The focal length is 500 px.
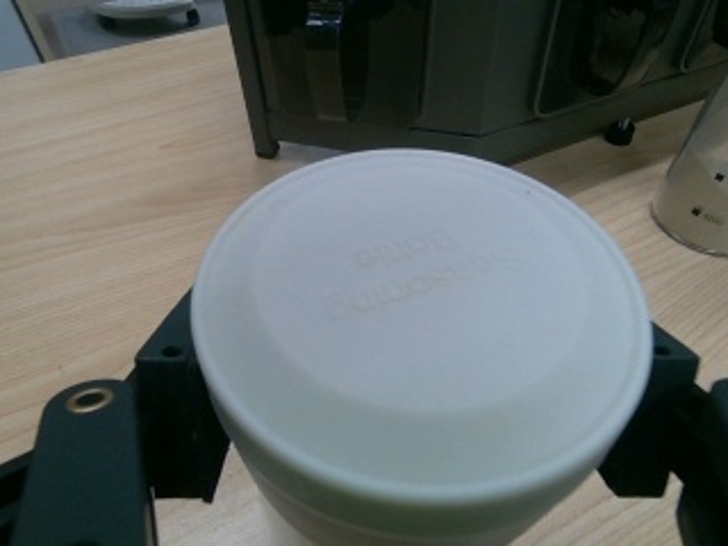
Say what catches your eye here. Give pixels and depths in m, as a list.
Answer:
- dark angular tray [469,69]: 0.268 m
- white lid [424,331]: 0.067 m

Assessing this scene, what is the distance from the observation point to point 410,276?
73 mm

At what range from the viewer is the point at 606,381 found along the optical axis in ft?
0.21

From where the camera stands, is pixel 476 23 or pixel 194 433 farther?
pixel 476 23

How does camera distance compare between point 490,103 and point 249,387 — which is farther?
point 490,103

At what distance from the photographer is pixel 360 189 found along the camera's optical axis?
8.6 cm

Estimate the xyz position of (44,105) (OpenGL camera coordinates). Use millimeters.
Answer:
(-278, 146, -413)

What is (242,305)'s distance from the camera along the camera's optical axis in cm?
6.8

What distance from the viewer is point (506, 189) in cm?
8.6

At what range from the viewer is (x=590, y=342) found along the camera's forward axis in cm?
6.6

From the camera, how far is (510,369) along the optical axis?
2.49 inches

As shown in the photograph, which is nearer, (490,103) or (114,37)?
(490,103)

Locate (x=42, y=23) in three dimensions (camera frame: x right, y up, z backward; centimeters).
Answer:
(-95.9, 74.3, -141.0)

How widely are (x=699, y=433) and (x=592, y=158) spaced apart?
13.23 inches

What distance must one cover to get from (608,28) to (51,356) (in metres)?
0.35

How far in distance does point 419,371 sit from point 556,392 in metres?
0.02

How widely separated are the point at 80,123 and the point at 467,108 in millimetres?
315

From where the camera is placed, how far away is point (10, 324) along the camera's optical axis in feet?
0.86
